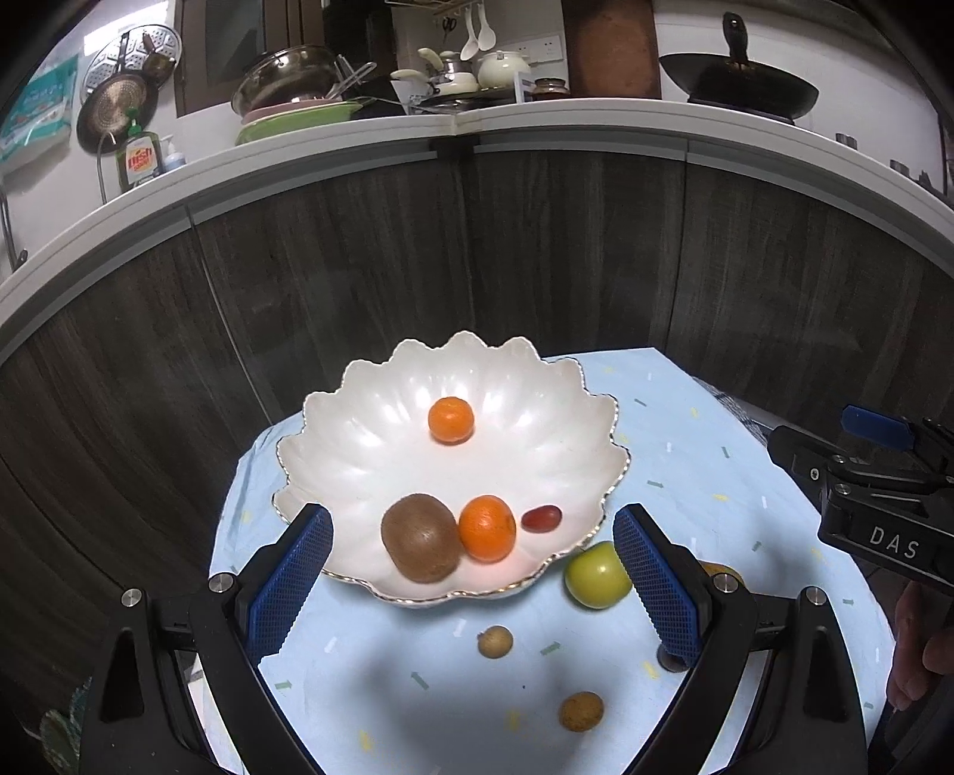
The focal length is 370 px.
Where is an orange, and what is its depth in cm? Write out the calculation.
Location: (485, 526)
Endpoints: (458, 528), (516, 528)
Span in the image = 516 - 458 = 58 px
Physical span ~ 4.0 cm
Distance = focal length * physical span / span in the image = 370 * 4.0 / 58 = 25.5 cm
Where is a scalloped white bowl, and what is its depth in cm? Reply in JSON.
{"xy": [541, 445], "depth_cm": 33.9}
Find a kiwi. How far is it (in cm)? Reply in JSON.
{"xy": [418, 528], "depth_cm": 22.3}
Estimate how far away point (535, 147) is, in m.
0.433
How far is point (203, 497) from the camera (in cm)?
41.6
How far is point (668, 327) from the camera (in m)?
0.461
